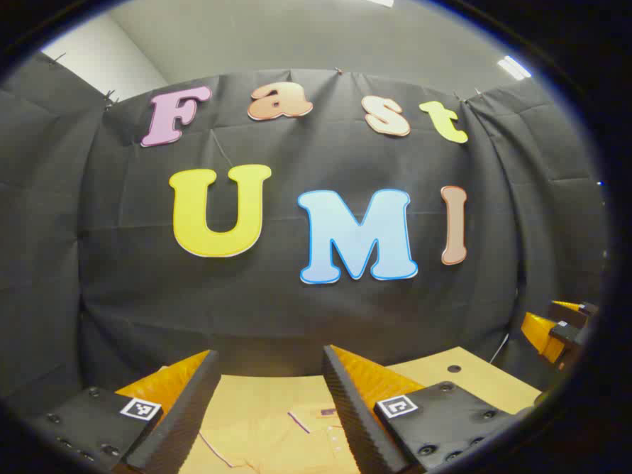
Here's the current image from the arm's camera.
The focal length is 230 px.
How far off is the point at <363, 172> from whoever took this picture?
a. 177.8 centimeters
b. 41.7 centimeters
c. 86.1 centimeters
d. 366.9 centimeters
c. 86.1 centimeters
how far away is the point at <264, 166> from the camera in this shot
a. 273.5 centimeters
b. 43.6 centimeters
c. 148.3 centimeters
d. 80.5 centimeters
d. 80.5 centimeters
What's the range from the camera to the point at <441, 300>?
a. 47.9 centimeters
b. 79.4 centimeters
b. 79.4 centimeters
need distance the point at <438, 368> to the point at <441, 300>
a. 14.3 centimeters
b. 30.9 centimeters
b. 30.9 centimeters
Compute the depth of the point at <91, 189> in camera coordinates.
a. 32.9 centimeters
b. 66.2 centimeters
b. 66.2 centimeters
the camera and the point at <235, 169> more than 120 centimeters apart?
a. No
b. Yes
a. No
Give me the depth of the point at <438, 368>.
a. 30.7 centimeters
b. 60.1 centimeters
b. 60.1 centimeters
